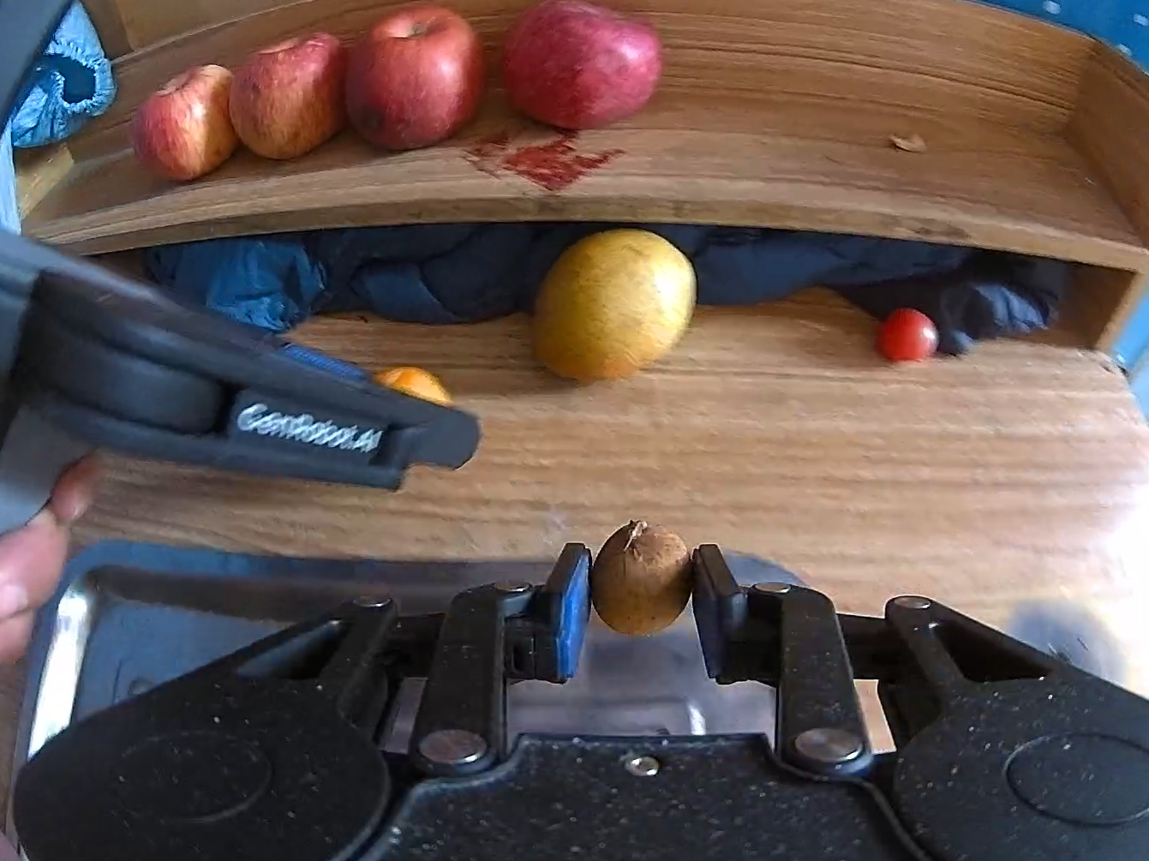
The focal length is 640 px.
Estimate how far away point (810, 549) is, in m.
0.211
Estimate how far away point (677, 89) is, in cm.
28.8
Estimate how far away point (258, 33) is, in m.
0.259
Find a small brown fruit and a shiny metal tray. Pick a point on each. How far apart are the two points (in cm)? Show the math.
Small brown fruit: pixel (639, 571), depth ≈ 12.9 cm
Shiny metal tray: pixel (121, 606), depth ≈ 18.2 cm
Difference across the image ≈ 21.2 cm
Depth difference = 18.2 - 12.9 = 5.3 cm
Straight-line distance = sqrt(difference across the image^2 + depth difference^2) = sqrt(21.2^2 + 5.3^2) = 21.9 cm
